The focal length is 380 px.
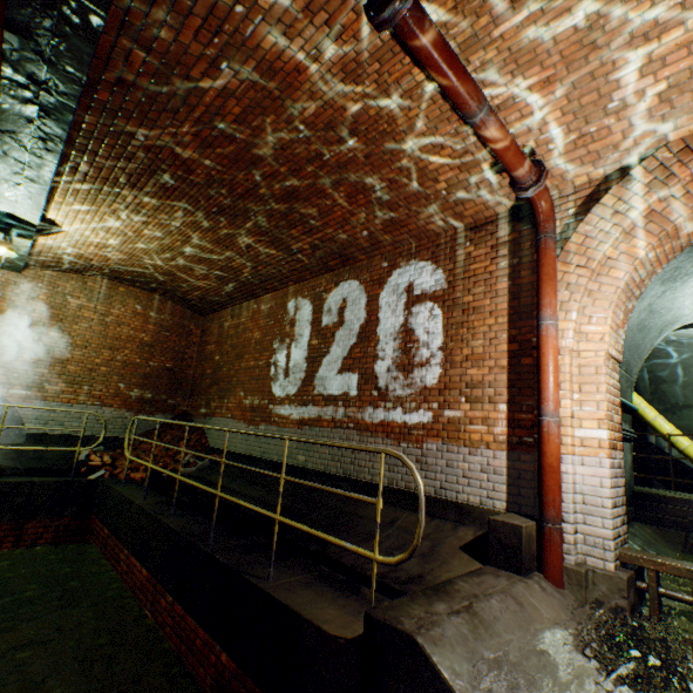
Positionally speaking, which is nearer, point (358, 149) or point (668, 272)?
point (358, 149)

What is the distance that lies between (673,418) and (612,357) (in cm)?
971

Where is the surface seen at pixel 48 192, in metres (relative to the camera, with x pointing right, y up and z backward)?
(-4.19, 2.16, -5.33)

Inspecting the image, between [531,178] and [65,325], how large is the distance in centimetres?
1050

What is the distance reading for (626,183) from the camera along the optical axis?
3904 millimetres

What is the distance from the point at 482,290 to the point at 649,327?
4.54 meters

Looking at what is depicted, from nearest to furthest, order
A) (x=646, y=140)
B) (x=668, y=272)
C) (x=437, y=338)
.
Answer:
(x=646, y=140) < (x=437, y=338) < (x=668, y=272)

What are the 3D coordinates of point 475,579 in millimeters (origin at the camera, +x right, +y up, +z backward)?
(1107, -2004, -3184)

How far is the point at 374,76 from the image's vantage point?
3.66 m

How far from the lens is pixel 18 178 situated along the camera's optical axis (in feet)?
16.6

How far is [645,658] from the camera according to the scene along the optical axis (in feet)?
9.11

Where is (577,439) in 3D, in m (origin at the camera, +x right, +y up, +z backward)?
(2.40, -0.97, -3.87)

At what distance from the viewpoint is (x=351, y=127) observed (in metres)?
4.28

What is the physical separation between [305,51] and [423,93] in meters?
1.20

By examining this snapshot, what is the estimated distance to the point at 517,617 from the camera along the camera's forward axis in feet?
9.05

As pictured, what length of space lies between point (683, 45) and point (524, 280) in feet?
7.56

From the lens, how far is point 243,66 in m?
3.56

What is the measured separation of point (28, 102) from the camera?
148 inches

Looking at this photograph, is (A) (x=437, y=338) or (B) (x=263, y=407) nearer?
(A) (x=437, y=338)

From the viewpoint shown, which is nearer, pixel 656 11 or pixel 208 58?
pixel 656 11

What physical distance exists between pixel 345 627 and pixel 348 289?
527 centimetres

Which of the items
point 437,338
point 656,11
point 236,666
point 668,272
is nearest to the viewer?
point 656,11

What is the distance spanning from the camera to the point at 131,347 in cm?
1033
